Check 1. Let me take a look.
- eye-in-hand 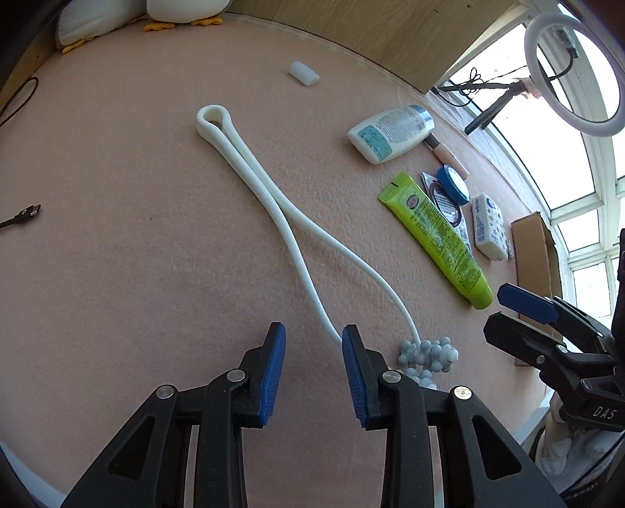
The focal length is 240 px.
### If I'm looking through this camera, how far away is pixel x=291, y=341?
~13.4 cm

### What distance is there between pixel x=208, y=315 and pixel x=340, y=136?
~17.5 cm

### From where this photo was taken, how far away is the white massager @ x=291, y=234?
~14.2 cm

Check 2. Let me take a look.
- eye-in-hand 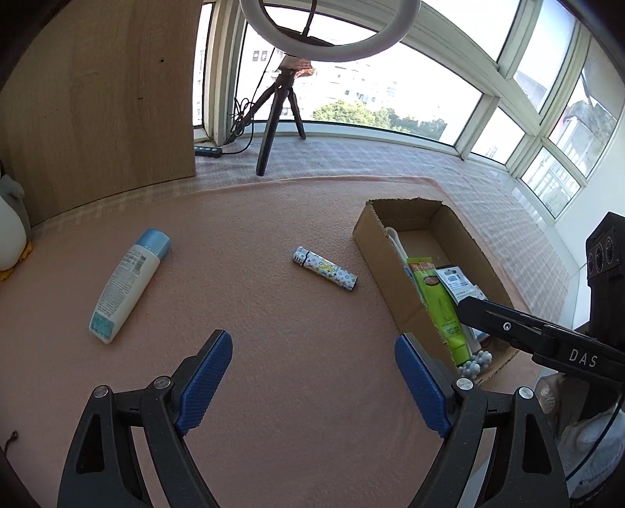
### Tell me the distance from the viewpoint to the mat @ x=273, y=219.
~33.1 cm

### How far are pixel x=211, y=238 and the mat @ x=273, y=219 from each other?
~9.2 cm

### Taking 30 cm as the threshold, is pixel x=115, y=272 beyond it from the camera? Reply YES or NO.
NO

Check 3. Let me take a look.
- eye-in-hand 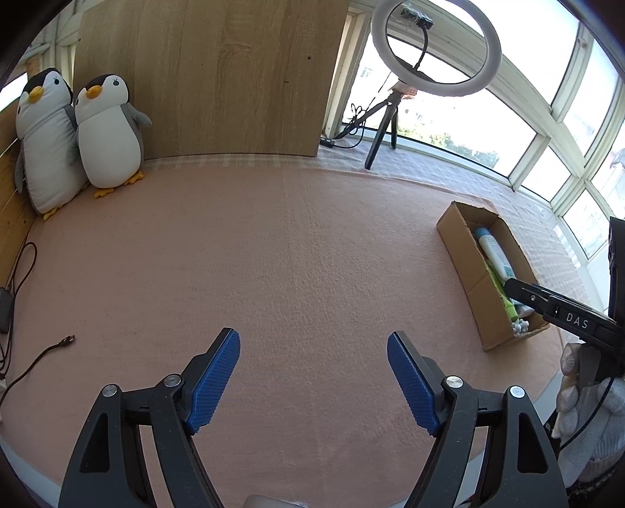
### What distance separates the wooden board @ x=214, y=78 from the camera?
~30.5 cm

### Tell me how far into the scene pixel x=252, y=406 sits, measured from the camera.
~19.8 cm

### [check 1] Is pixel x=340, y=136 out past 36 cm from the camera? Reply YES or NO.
NO

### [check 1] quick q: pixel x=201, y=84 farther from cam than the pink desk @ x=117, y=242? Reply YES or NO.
YES

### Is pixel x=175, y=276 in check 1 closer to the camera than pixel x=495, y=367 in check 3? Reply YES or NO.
YES

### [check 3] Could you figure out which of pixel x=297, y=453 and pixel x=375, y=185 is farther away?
pixel x=375, y=185

